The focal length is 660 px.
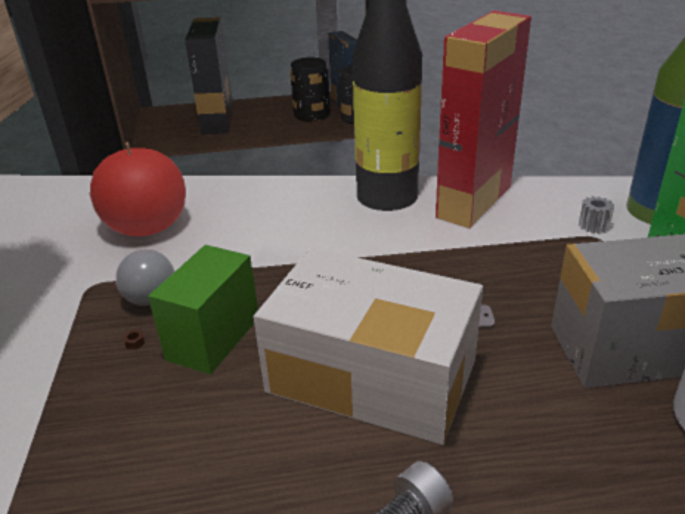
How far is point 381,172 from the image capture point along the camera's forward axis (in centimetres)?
59.0

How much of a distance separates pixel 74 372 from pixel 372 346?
0.714 feet

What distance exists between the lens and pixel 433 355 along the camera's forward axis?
35.8cm

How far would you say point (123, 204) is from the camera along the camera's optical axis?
1.792 ft

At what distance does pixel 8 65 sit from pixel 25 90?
2.2 cm

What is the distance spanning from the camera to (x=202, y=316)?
421 millimetres

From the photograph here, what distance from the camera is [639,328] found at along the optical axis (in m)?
0.39

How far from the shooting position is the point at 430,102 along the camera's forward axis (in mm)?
2451

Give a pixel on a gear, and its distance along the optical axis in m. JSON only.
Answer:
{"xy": [595, 214], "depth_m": 0.557}

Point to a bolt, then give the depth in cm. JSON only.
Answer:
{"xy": [409, 505], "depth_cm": 33.2}

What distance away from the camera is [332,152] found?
2126 millimetres

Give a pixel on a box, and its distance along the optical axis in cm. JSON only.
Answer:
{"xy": [480, 114], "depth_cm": 52.0}

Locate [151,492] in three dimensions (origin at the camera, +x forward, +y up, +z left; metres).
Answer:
(0.372, -0.131, 0.106)

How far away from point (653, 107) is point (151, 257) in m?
0.42

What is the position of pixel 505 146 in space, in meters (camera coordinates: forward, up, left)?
(0.592, 0.101, -0.150)

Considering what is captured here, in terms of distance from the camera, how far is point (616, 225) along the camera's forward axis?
22.76 inches
